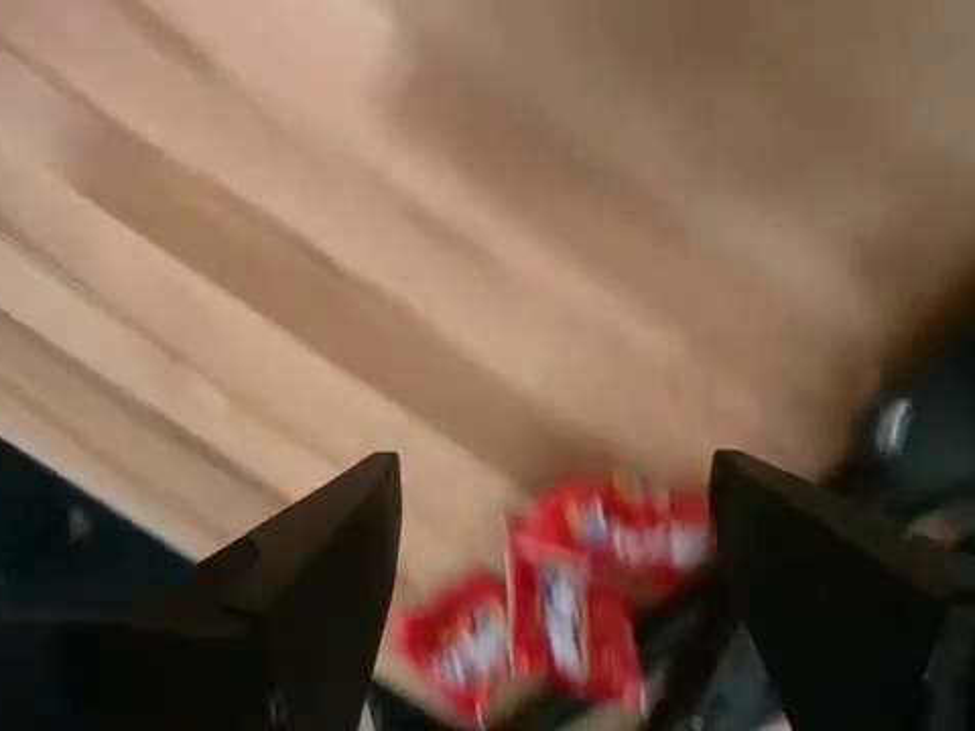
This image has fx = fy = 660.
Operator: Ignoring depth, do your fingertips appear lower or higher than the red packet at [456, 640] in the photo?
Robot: higher
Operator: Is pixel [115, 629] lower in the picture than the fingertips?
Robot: yes
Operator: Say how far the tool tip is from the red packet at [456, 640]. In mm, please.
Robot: 250 millimeters
